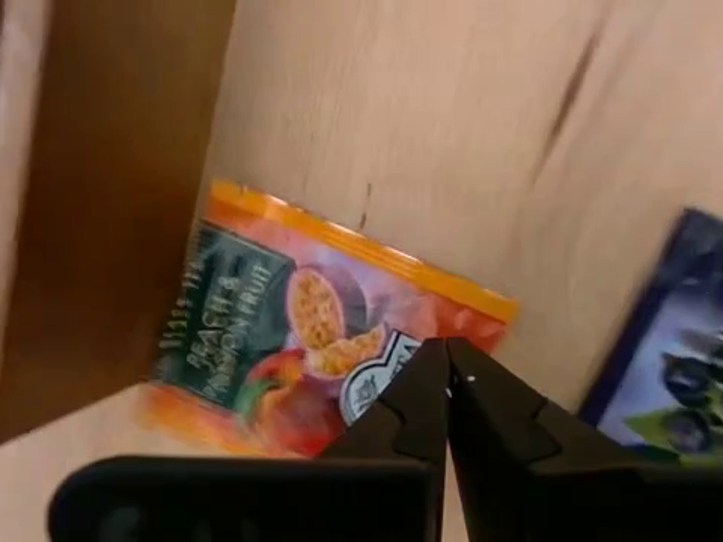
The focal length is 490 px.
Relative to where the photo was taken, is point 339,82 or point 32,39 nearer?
point 32,39

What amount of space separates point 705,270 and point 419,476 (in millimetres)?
95

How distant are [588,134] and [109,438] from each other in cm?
14.8

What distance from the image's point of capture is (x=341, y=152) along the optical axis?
11.7 centimetres

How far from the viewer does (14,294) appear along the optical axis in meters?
0.09

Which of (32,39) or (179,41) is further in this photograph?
(179,41)

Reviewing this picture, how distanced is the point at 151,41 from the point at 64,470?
0.409ft

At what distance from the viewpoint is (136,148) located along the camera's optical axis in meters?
0.10

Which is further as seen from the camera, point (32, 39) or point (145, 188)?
point (145, 188)

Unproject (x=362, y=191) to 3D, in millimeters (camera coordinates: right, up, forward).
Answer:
(0, 19, 116)

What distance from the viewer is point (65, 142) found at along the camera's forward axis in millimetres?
89

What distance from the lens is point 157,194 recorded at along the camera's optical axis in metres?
0.11

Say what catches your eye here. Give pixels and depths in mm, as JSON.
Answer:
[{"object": "red-orange sachet", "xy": [274, 331], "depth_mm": 123}]

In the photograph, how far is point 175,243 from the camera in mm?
124

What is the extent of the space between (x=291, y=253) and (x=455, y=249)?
4.0 centimetres

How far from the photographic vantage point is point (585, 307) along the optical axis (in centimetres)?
10.6

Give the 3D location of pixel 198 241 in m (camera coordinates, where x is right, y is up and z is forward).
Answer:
(-0.042, 0.007, 0.127)

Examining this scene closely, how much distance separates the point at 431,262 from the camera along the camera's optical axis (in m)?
0.11
